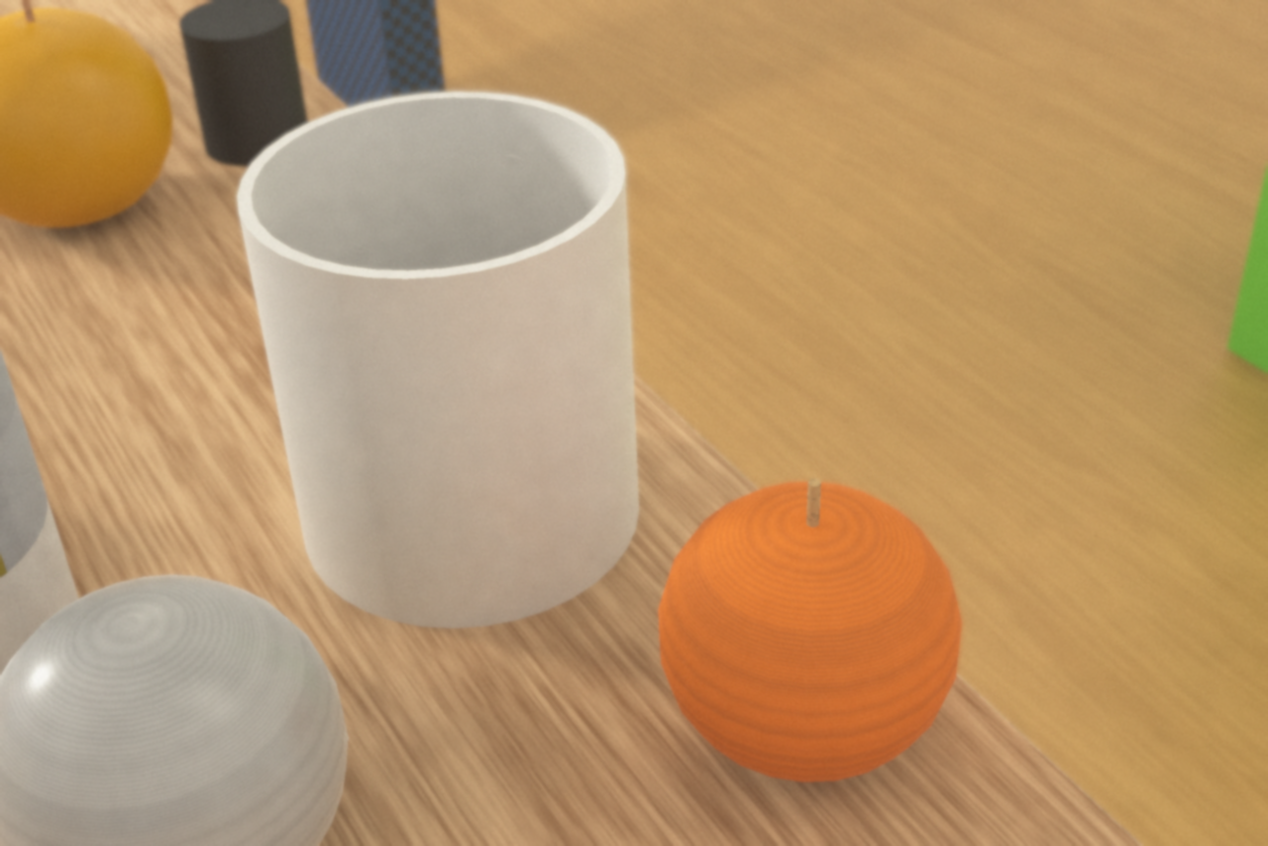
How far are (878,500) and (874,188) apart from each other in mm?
1609

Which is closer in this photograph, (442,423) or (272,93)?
(442,423)

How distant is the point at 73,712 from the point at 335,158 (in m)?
0.16

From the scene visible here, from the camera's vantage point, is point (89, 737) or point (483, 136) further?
point (483, 136)

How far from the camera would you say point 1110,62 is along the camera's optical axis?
2148mm

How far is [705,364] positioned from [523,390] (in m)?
1.29

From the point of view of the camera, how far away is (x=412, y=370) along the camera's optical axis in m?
0.34

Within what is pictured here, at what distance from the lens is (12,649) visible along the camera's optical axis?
13.87 inches

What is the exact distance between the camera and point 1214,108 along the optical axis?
2.04 metres

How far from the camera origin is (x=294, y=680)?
29.9 cm

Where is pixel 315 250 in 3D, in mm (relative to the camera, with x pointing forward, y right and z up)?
(397, -76, 41)

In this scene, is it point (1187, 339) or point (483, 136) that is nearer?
point (483, 136)

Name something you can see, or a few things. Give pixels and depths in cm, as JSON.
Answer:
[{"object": "cylinder", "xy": [243, 76], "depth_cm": 55.2}]

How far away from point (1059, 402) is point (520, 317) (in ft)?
4.25

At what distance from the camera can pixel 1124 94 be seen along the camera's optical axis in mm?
2074

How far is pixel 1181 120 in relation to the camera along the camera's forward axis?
6.606 feet

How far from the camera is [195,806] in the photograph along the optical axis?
282 millimetres

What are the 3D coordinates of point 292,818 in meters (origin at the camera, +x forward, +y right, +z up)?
(0.294, -0.060, -0.070)
